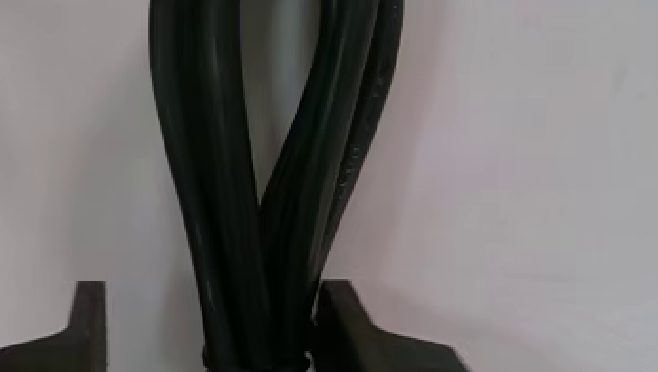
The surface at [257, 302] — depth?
147 mm

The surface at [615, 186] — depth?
156 mm

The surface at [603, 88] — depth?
155 mm

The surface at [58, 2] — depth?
174 mm

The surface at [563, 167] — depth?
157 mm

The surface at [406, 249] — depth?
164 mm

